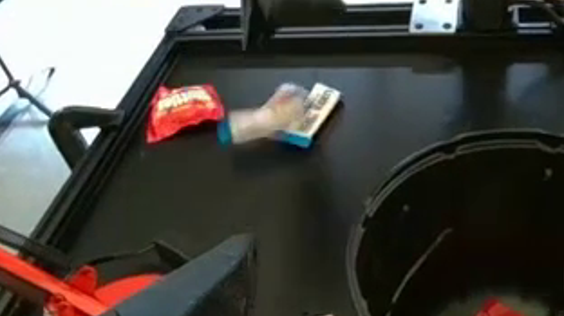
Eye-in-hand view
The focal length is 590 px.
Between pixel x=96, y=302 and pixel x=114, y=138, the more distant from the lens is pixel x=114, y=138.
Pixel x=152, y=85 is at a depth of 65.7 centimeters.
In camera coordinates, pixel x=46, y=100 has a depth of 227.3 centimeters.
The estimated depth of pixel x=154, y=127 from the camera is 60.2 centimeters.
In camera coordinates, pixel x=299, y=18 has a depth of 39.4 centimeters.
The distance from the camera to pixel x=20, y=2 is 294.8 centimeters.
